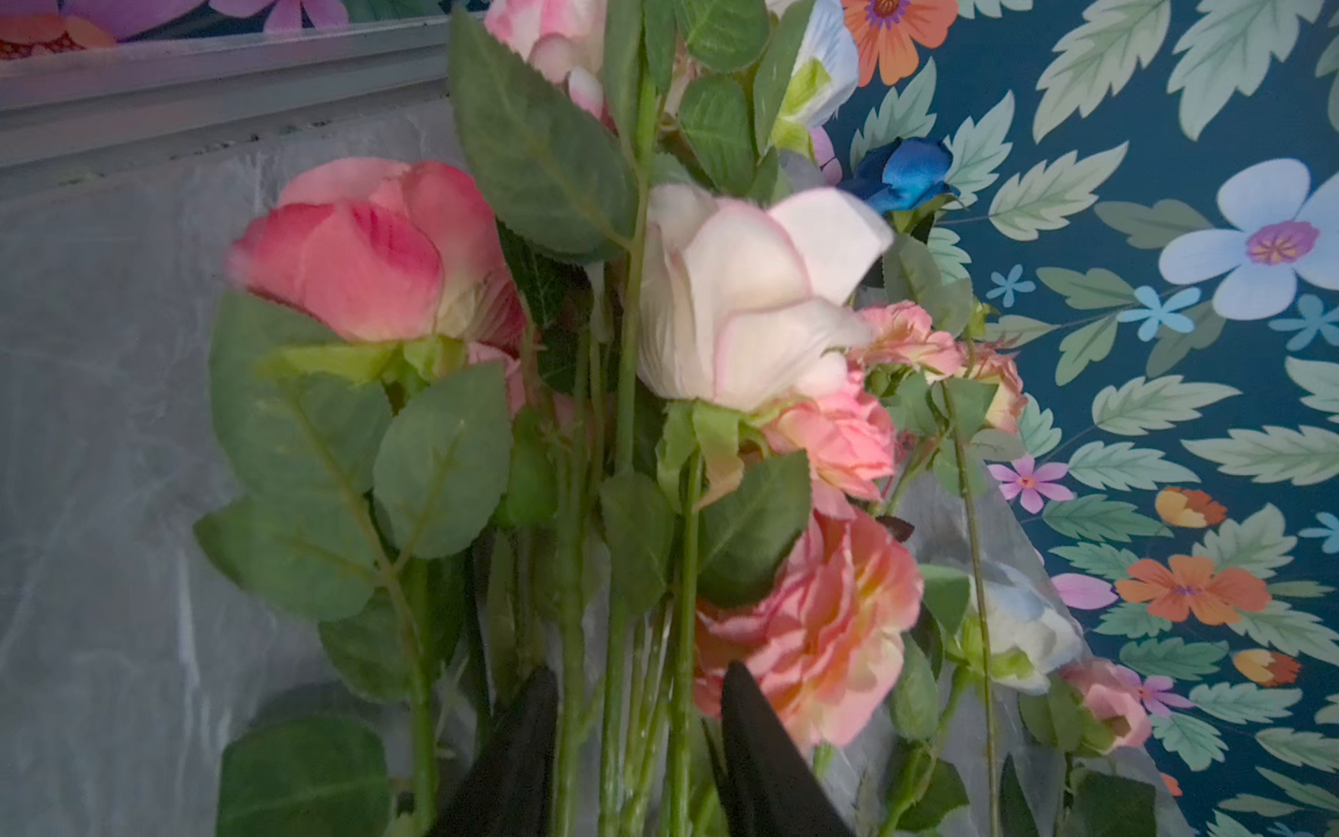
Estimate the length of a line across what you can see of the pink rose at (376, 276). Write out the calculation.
Actual span: about 5.2 cm
Endpoints: (373, 341), (382, 159)
Apparent span = sqrt((382 - 373)^2 + (341 - 159)^2) = 182 px
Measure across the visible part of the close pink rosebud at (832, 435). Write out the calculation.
Actual span: about 3.9 cm
Endpoints: (810, 400), (872, 499)
Apparent span = sqrt((872 - 810)^2 + (499 - 400)^2) = 117 px
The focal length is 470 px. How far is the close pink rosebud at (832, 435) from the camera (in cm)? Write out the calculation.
Depth = focal length * actual span / apparent span = 470 * 3.9 / 117 = 15.7 cm
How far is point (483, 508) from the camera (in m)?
0.125
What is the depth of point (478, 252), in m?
0.133
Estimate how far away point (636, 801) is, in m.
0.137
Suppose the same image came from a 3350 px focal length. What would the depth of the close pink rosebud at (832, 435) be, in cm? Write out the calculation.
Depth = focal length * actual span / apparent span = 3350 * 3.9 / 117 = 111.7 cm
